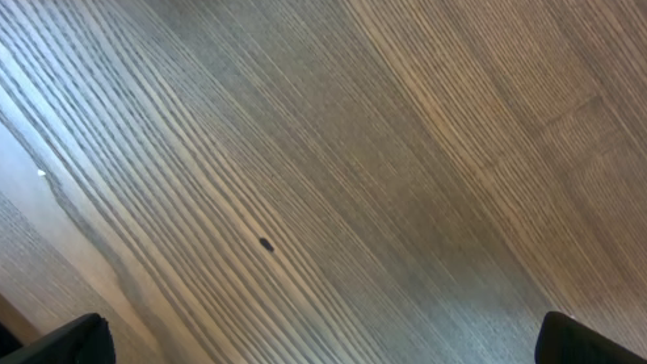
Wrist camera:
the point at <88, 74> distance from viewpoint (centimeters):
28.4
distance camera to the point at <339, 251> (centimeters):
30.7
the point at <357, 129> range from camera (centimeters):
28.6
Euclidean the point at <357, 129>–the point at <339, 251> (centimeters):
8.8
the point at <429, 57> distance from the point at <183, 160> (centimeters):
17.9
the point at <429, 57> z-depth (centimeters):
27.3
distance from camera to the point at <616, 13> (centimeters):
26.3
